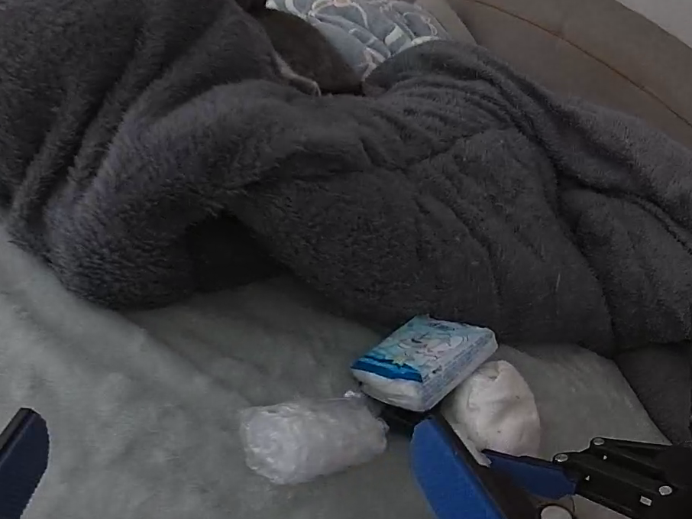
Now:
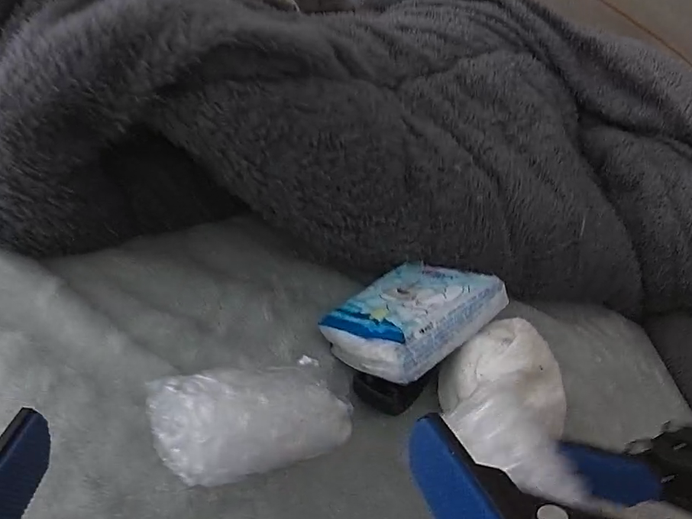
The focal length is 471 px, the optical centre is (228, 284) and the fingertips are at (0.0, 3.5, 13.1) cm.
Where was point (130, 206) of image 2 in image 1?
[197, 270]
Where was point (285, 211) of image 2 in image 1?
[327, 278]
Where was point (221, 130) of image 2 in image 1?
[289, 218]
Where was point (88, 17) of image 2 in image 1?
[190, 120]
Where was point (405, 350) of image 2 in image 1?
[423, 387]
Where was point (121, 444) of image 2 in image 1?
[219, 459]
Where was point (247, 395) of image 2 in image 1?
[321, 416]
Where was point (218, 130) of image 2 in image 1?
[286, 217]
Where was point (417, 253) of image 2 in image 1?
[425, 309]
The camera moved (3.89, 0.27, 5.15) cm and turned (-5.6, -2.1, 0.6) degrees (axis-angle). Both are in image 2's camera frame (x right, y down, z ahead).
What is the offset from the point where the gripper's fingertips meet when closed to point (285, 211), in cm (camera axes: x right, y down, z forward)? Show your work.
Match in image 1: (327, 278)
Lens distortion: small
Without the rotation = (327, 278) rotated by (5.6, 2.1, -0.6) degrees = (346, 230)
Parallax in x = 346 - 285 = 61 px
Pixels from centre = 346 - 228 = 118 px
Depth = (focal length × move right - pixels from centre × move ahead) / parallax = (471 × 3.89 - 118 × 5.15) / 61 = (1832.19 - 607.7) / 61 = 1224.49 / 61 = 20.1 cm
Right of the camera = (x - centre x) × depth / focal length = (285 - 228) × 20.1 / 471 = 2.4 cm
Down from the camera = (y - centre y) × depth / focal length = (211 - 284) × 20.1 / 471 = -3.1 cm
Offset = (right, down, depth) - fingertips = (2.4, -3.1, 20.1) - (0.0, 3.5, 13.1) = (2.4, -6.6, 7.0) cm
Would closing now pinch that exact spot? no
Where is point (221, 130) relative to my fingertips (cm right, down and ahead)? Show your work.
Match in image 1: (289, 218)
Lens distortion: small
Without the rotation = (289, 218) rotated by (5.6, 2.1, -0.6) degrees = (307, 169)
Parallax in x = 307 - 221 = 86 px
Pixels from centre = 307 - 228 = 79 px
Depth = (focal length × move right - pixels from centre × move ahead) / parallax = (471 × 3.89 - 79 × 5.15) / 86 = (1832.19 - 406.85) / 86 = 1425.34 / 86 = 16.6 cm
Right of the camera ≈ -0.2 cm
Down from the camera ≈ -5.6 cm
Offset = (right, down, depth) - fingertips = (-0.2, -5.6, 16.6) - (0.0, 3.5, 13.1) = (-0.2, -9.1, 3.5) cm
Would closing now pinch that exact spot? no
